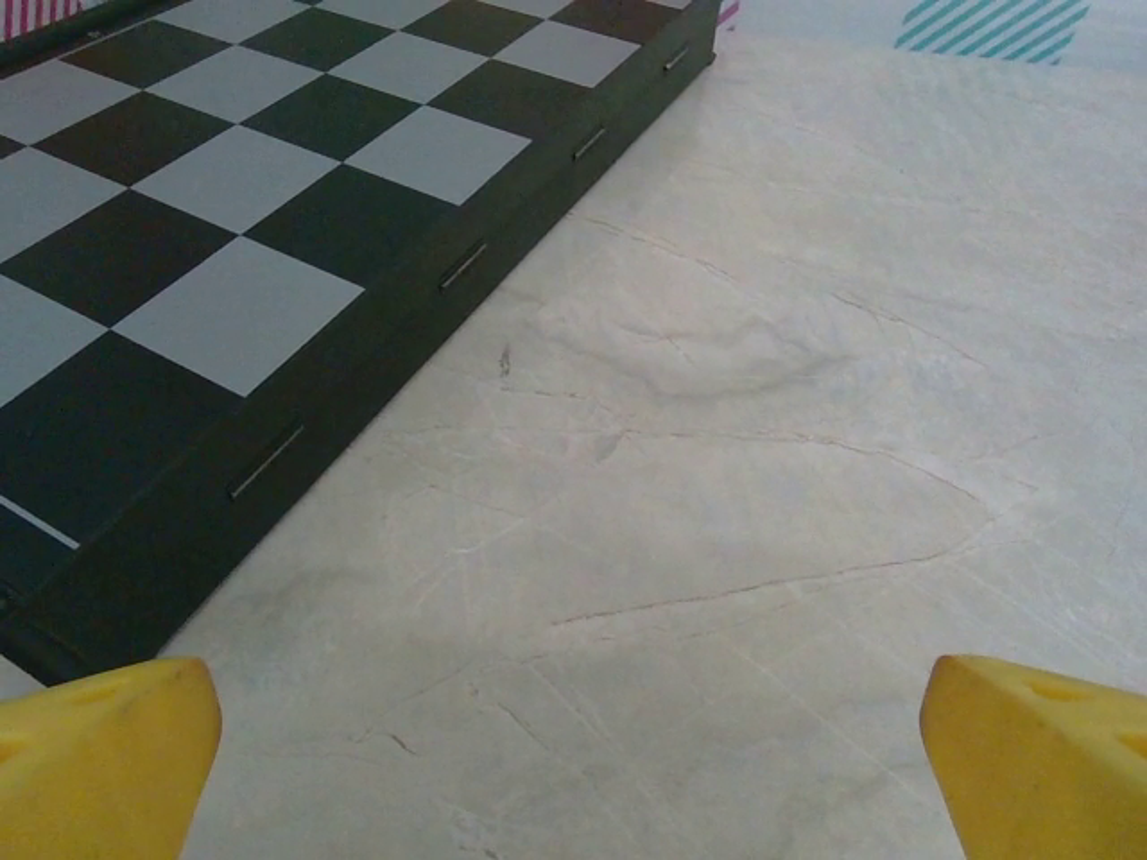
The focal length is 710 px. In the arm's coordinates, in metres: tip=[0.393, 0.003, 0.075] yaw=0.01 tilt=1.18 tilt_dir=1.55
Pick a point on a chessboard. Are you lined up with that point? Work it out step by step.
Chessboard: pixel (264, 197)
Spot straight below the gripper: (549, 808)
Offset right in the image ≈ -0.080 m
Offset up in the image ≈ 0.136 m
Image right, in the arm's axes = (cos(yaw), sin(yaw)) = (cos(0.01), sin(0.01)) = (1.000, 0.010)
Image up, in the arm's axes = (-sin(yaw), cos(yaw)) = (-0.010, 1.000)
Move = offset right · image right + offset up · image up = -0.080 · (1.000, 0.010) + 0.136 · (-0.010, 1.000) = (-0.081, 0.135) m
Goal = tip + move = (0.393, 0.003) + (-0.081, 0.135) = (0.312, 0.138) m
Distance to move = √((-0.081)² + 0.135²) = 0.157 m
Lined up (within 0.02 m)? 0.157 ≥ 0.02, so no
